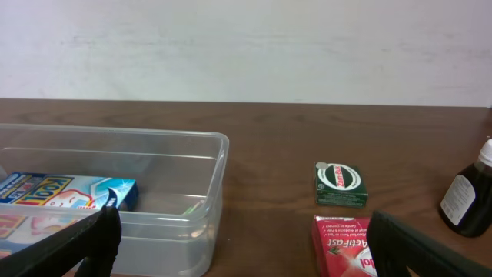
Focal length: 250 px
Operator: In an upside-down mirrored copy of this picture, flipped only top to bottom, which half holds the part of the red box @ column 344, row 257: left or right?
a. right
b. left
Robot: a.
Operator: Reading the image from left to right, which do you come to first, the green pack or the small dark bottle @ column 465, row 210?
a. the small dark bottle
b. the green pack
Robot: b.
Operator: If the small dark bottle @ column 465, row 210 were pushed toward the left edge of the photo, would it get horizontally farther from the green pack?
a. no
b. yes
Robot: a.
